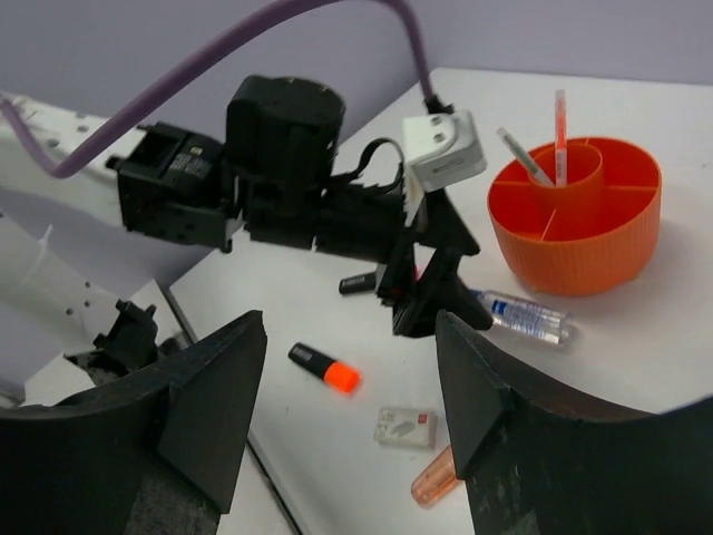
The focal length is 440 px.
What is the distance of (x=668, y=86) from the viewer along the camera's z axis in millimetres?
578

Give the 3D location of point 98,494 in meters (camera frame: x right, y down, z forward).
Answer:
(-0.038, 0.032, 0.061)

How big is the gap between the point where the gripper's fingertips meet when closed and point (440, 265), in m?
0.159

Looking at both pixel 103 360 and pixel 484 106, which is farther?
pixel 484 106

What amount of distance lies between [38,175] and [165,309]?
18.30 inches

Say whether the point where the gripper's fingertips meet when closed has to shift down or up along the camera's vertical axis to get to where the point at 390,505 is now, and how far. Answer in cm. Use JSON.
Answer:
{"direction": "down", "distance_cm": 18.8}

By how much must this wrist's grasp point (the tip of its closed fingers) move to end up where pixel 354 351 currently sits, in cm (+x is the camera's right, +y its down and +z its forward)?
(-0.7, 8.1, 35.2)

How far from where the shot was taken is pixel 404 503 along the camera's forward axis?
1.210ft

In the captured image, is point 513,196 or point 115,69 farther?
point 115,69

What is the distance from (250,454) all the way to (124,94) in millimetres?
566

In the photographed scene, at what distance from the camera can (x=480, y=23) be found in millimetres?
751

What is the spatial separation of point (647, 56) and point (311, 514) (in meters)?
0.691

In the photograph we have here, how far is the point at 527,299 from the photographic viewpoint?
17.76 inches

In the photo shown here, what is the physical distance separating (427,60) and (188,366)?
0.966 meters

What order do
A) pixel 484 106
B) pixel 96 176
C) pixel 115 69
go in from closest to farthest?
pixel 96 176
pixel 115 69
pixel 484 106

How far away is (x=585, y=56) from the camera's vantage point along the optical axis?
0.648 m

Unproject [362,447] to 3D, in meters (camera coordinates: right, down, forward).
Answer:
(-0.003, 0.176, 0.419)

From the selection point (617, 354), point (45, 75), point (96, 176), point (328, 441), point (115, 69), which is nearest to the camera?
point (96, 176)

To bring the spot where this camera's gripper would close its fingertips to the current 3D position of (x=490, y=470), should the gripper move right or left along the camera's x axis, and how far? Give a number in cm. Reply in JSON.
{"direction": "right", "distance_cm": 3.0}

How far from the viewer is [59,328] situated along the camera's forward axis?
16.92 inches

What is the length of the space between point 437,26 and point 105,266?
74.9 cm

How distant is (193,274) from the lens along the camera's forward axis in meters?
0.768

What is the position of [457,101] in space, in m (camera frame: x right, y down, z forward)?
(0.164, -0.292, 0.784)

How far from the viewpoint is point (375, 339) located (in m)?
0.500

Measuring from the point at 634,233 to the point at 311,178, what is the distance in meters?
0.270

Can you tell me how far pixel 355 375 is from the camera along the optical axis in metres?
0.466

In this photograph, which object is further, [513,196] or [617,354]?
[513,196]
